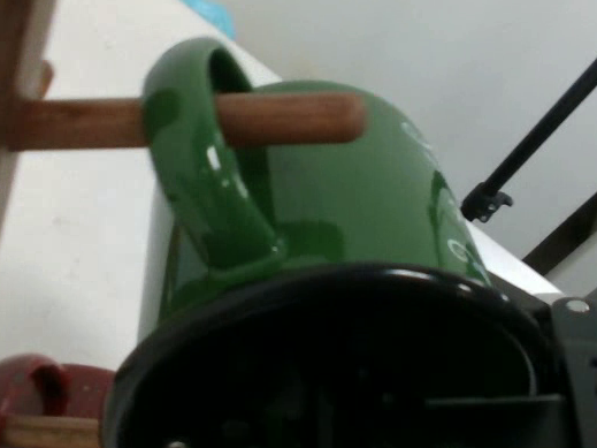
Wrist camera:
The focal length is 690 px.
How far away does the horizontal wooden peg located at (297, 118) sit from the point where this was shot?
13.0 centimetres

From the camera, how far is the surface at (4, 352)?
37.8 centimetres

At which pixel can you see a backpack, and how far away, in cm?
I can't spot any backpack.

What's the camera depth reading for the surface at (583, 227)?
120.2 centimetres

